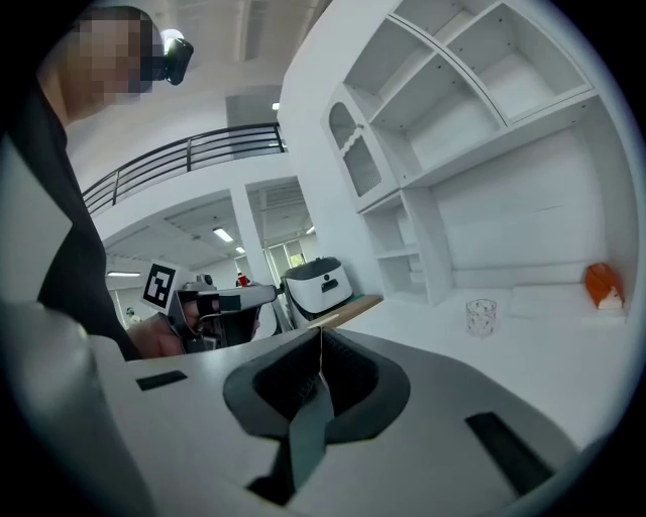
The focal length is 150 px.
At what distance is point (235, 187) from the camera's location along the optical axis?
1.755 metres

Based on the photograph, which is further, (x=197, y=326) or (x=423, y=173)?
(x=423, y=173)

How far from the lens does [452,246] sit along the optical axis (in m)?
0.598

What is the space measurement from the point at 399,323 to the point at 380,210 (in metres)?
0.564

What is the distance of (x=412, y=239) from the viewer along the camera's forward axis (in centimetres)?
79.1

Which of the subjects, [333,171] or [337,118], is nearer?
[337,118]

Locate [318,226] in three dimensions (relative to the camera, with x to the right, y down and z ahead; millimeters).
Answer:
(-67, -375, 1909)

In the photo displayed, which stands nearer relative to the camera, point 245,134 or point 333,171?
point 333,171

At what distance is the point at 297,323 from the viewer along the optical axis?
1319 millimetres

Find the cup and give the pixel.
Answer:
(481,315)

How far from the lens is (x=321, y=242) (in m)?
1.966

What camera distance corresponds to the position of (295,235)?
5001mm

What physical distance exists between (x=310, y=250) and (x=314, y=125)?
4.002m

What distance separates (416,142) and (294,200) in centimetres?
290.3

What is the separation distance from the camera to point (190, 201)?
1.572 m

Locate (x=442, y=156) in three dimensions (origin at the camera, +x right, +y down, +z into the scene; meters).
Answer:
(0.518, -0.438, 0.495)

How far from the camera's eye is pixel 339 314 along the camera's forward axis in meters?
1.000

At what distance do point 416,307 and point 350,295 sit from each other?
77.9 centimetres
